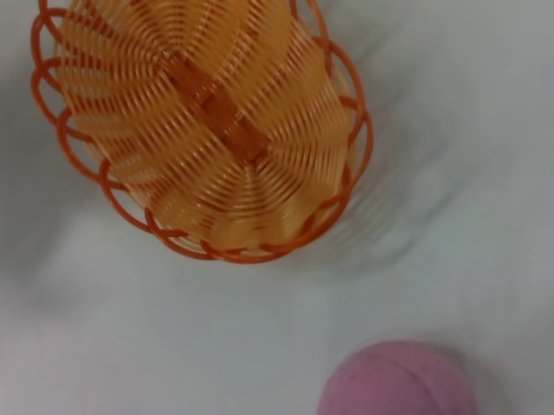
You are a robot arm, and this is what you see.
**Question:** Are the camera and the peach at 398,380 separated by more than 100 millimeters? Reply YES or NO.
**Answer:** YES

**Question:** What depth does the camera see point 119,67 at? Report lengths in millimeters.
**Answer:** 264 millimeters

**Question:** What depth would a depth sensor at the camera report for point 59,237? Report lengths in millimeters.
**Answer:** 267 millimeters

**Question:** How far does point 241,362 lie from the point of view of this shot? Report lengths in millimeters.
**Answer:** 239 millimeters

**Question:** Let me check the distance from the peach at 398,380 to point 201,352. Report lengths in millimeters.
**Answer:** 95 millimeters

